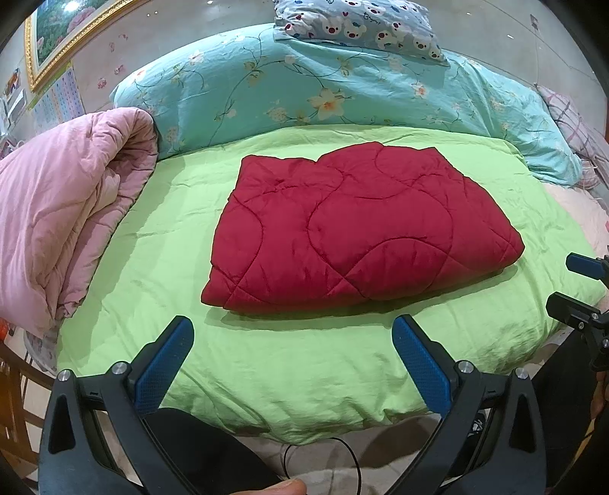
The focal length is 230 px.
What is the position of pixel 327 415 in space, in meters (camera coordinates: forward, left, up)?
(0.229, -0.038, -0.198)

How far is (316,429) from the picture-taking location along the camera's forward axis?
0.762 ft

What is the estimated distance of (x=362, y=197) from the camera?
1.052 ft

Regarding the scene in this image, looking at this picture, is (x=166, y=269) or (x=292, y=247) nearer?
(x=292, y=247)

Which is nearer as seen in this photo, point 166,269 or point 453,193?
point 453,193

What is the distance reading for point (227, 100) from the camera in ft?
1.86

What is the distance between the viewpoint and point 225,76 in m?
0.52

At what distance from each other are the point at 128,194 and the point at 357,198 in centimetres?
63.6

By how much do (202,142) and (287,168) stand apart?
1.392 ft

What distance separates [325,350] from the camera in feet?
0.89

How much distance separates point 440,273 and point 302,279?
176 mm

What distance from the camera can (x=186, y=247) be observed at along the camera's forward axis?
418mm

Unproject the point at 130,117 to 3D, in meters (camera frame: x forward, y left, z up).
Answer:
(0.475, 0.480, 0.386)

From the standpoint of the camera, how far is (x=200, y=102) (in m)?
0.56

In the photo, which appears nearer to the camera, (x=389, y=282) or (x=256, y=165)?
(x=389, y=282)

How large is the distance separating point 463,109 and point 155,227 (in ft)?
3.37

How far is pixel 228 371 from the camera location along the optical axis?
26.5cm
